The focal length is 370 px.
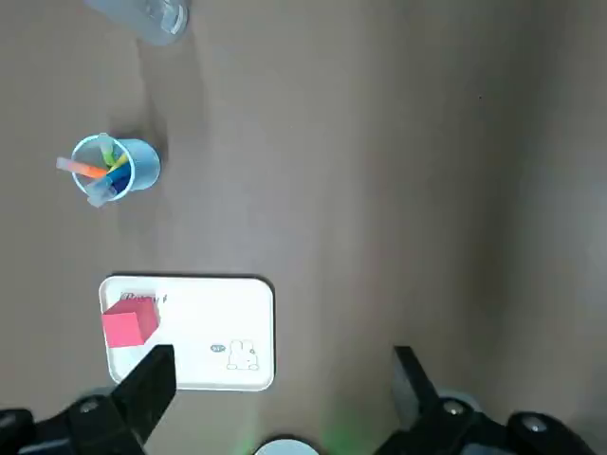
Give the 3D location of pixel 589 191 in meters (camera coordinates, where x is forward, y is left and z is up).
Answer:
(0.588, -0.458, 0.066)

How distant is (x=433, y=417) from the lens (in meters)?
0.093

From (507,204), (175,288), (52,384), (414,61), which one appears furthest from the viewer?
(52,384)

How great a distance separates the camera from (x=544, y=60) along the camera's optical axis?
0.543 meters

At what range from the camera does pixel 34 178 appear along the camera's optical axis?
0.602 metres

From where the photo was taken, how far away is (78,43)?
1.806 ft

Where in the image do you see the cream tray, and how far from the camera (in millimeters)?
(237, 313), 654 millimeters

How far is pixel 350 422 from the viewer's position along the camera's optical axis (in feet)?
2.308

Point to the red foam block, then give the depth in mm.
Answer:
[129,325], 593 mm

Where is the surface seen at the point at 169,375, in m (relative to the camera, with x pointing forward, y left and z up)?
(0.137, 0.051, -0.054)

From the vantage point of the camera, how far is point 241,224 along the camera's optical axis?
614 mm

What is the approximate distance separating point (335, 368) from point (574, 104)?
0.582 metres

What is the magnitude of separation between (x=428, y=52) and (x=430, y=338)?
0.474 meters

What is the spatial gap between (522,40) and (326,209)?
382mm

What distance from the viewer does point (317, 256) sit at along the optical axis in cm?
62.5

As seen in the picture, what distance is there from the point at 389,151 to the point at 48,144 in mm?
546

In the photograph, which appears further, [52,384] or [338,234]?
[52,384]

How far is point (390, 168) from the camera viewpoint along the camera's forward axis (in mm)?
586

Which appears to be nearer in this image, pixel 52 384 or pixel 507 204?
pixel 507 204
